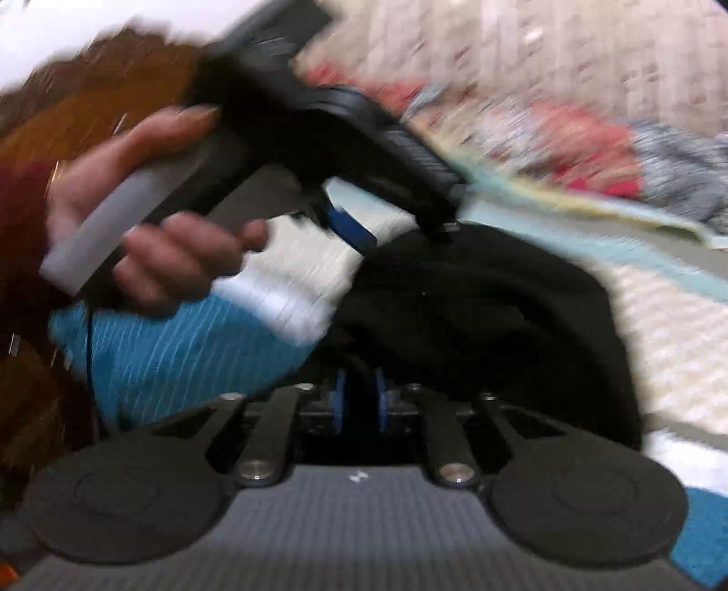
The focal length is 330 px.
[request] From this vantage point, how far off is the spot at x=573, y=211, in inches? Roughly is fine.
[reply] 20
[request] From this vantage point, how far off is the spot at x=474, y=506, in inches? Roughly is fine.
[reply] 2
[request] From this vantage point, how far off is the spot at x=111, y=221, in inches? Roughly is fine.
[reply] 5
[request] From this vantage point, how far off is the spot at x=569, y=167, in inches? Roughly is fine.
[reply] 22
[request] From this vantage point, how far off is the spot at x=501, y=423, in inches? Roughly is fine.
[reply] 3
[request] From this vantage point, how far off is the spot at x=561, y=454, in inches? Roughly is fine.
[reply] 2
